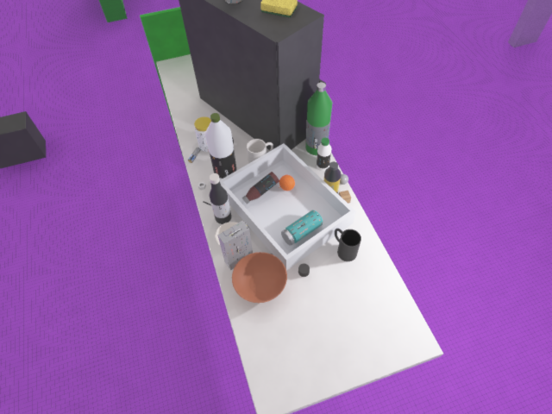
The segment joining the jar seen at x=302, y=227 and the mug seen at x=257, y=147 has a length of forty-one centimetres.
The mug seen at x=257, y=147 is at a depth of one hundred sixty-five centimetres.
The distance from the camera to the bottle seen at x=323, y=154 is one hundred fifty-six centimetres.
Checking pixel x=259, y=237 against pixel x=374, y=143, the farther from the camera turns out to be pixel x=374, y=143.
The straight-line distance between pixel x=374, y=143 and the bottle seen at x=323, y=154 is one hundred thirty-eight centimetres.
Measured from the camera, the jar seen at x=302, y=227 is one hundred forty-two centimetres away.
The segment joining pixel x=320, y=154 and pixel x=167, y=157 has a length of one hundred fifty-two centimetres.
